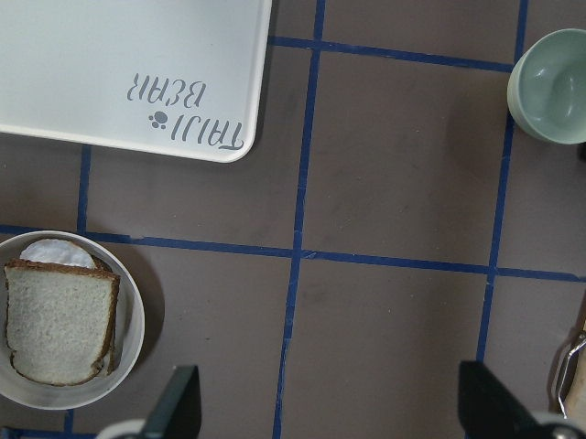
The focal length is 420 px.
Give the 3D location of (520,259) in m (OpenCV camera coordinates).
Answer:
(0.271, 0.052, 0.516)

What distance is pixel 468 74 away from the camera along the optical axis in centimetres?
49.5

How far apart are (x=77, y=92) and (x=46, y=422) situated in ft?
1.274

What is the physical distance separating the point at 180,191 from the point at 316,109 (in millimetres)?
182

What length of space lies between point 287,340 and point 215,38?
35.8 cm

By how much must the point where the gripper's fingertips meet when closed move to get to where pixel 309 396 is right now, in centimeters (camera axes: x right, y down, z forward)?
(0.3, 15.8, 35.3)

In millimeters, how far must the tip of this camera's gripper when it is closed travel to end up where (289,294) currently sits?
344

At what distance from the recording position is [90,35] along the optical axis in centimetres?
46.4

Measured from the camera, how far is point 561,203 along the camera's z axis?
514 millimetres

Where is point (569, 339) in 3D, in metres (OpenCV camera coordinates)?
(0.341, 0.155, 0.529)

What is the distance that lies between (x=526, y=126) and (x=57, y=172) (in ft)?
1.727

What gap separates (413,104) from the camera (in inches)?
19.45

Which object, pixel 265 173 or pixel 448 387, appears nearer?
pixel 265 173

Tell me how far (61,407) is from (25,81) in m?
0.368

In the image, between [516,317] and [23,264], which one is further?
[516,317]

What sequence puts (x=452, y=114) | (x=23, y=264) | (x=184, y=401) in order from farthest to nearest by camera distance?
1. (x=452, y=114)
2. (x=23, y=264)
3. (x=184, y=401)

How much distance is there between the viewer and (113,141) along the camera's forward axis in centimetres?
47.2

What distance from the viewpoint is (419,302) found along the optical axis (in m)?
0.513

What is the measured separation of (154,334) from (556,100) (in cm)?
54.6

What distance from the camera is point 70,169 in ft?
1.562

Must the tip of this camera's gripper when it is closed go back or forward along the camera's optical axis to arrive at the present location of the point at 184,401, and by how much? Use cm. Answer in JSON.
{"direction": "back", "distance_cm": 3.3}

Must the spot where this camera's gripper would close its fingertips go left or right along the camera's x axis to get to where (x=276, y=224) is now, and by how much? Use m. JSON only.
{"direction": "left", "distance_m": 0.037}

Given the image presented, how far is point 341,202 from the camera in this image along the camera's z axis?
49.7 cm

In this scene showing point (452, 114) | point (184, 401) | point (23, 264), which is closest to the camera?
point (184, 401)

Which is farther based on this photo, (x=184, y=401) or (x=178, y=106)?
(x=178, y=106)

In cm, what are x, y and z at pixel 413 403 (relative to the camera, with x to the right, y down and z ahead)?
(14.2, 23.2, 52.2)

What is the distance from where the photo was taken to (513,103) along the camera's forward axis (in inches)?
18.41
